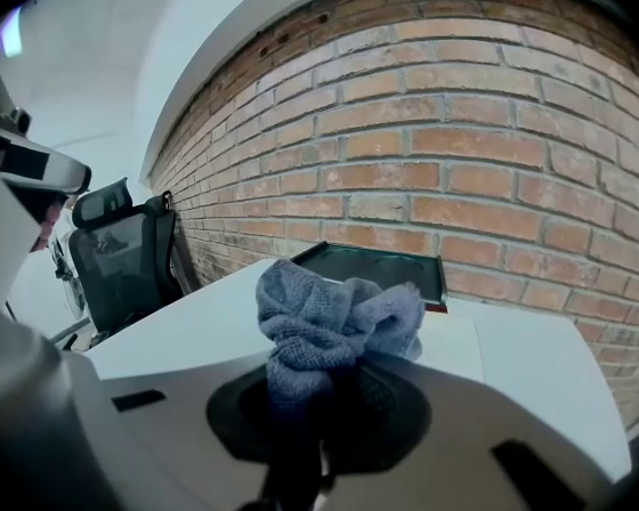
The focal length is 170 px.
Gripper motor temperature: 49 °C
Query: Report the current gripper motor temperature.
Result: The gripper motor temperature is 49 °C.
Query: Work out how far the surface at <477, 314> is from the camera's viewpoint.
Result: approximately 0.229 meters
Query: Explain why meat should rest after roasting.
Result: Resting lets the juices redistribute, so the meat stays moist when it is sliced.
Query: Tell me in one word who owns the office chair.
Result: Unknown
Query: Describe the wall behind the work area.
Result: It is a wall of reddish-brown and tan bricks with pale mortar lines.
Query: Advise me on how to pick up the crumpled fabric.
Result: Pinch a raised fold firmly and lift it slowly so the fabric doesn't slip or drag anything along.
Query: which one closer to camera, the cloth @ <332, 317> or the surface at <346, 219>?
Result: the cloth @ <332, 317>
